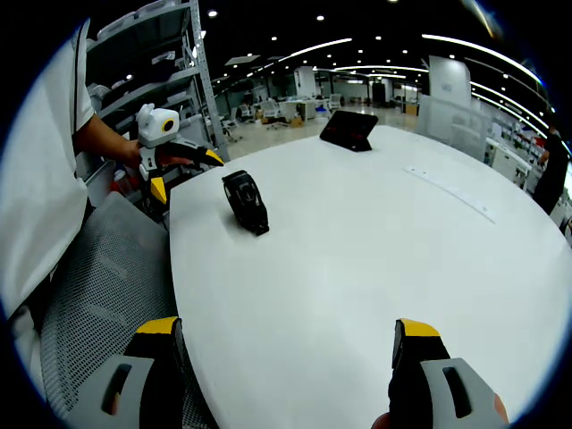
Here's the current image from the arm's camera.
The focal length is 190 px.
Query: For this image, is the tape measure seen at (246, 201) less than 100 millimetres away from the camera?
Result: no
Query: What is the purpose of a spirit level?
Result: A spirit level is used to check whether a surface is perfectly horizontal or vertical.
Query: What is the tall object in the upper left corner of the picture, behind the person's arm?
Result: It is a metal shelving unit.
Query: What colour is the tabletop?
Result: White.
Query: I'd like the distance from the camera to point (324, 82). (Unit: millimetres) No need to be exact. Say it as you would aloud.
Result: four thousand six hundred twenty-six millimetres
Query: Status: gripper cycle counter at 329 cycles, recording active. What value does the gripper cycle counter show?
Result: The gripper cycle counter shows 329 cycles.
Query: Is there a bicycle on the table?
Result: No, there is not.
